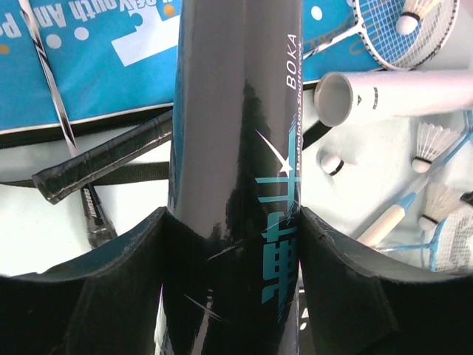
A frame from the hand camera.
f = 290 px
From the camera's view, can you rule out the black tube near <230, 299> being to the left of the black racket handle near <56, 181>? Yes
If the image were displayed upside down on a monitor, which of the black tube near <230, 299> or the black racket handle would a viewer see further up the screen? The black tube
From the viewpoint of someone standing in front of the camera but facing toward the lens, on which side, left or right, does the black tube near <230, 299> sit relative to the black racket handle? Left
If a torch held at the camera lights two identical objects, which ends up lit more weakly, the white tube near <347, 97> or the black tube near <230, 299>? The white tube
Suppose a cable pulls the black tube near <230, 299> and the black racket handle toward the lens at the same speed. Does the black racket handle arrive first? No
